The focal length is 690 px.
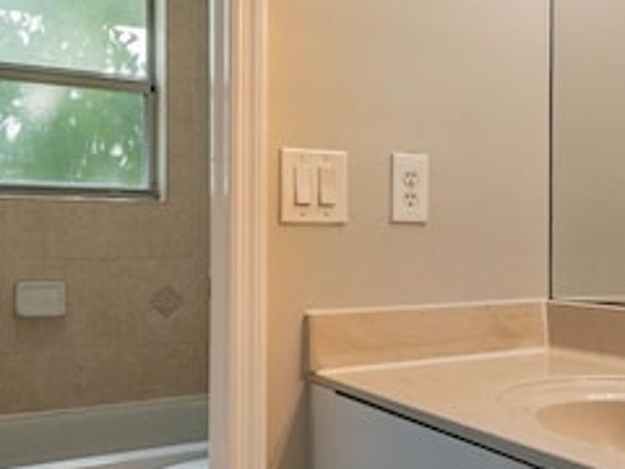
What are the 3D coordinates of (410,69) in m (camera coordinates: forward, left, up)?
(1.22, -0.17, 0.29)

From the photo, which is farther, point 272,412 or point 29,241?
point 29,241

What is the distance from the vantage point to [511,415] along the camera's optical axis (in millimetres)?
875

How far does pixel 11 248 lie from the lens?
98.5 inches

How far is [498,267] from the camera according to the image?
4.33 feet

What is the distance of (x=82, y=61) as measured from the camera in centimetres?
270

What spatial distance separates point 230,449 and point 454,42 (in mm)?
815

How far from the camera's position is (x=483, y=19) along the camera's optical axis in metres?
1.32

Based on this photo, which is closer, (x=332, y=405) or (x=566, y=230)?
(x=332, y=405)

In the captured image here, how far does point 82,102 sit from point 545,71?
1.89 metres

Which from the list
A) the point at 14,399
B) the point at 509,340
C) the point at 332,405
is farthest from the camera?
the point at 14,399

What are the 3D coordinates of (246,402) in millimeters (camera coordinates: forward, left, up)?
(1068, 103, -262)

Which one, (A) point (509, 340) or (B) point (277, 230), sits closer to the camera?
(B) point (277, 230)

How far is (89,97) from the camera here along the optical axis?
2.70 m

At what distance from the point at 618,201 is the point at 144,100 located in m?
1.97

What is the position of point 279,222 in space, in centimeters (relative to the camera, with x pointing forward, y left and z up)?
(109, 5, 2)

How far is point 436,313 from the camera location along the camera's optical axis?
123 cm

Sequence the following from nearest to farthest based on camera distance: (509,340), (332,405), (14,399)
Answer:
1. (332,405)
2. (509,340)
3. (14,399)

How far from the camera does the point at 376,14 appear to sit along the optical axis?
119 cm

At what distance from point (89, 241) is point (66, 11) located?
0.88 m

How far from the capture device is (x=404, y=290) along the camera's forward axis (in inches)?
47.5

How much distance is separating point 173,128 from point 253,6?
1.80 m

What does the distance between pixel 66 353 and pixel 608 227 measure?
199 centimetres
